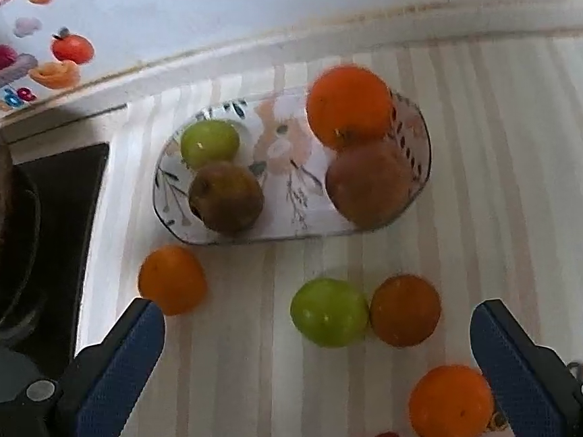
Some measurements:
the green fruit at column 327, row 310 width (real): 0.059 metres
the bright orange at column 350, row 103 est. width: 0.073 metres
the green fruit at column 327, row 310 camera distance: 0.292 metres
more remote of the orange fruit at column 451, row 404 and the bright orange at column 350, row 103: the bright orange
